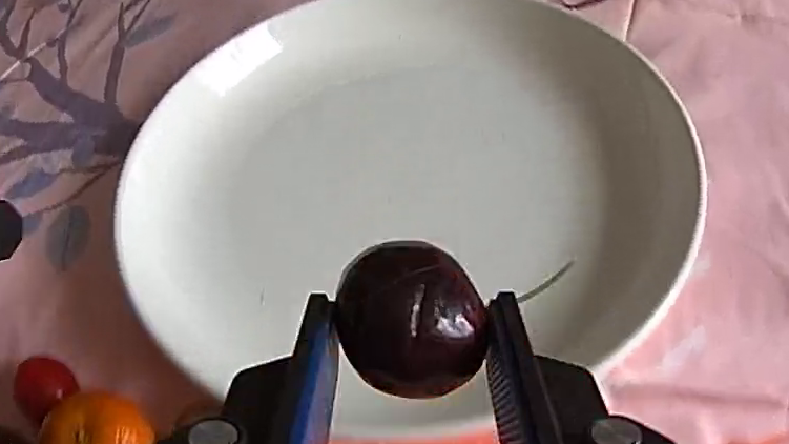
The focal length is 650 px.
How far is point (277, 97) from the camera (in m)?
0.340
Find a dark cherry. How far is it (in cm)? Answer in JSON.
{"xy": [411, 316], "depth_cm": 10.9}
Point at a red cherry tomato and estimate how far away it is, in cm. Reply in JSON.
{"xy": [43, 382], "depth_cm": 21.5}
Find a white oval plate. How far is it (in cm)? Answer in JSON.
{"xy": [475, 121], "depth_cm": 32.2}
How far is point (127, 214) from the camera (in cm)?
26.1
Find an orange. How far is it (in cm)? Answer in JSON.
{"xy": [89, 435], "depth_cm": 19.0}
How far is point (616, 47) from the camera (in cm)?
31.4
